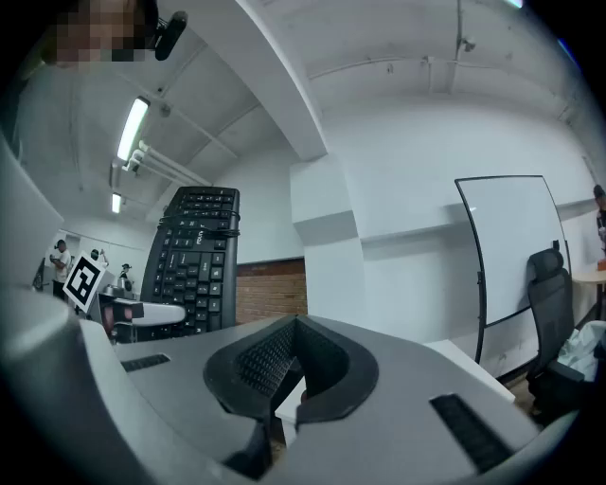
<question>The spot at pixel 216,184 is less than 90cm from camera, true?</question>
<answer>No</answer>
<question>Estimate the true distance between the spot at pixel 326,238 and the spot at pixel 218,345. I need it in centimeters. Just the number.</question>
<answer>56.7</answer>
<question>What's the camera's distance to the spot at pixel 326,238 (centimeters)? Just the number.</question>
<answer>60.1</answer>
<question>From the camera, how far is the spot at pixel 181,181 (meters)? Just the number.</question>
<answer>1.852</answer>
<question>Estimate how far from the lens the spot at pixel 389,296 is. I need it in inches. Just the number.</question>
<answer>23.0</answer>
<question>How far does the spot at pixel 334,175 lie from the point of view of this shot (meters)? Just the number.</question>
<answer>0.586</answer>
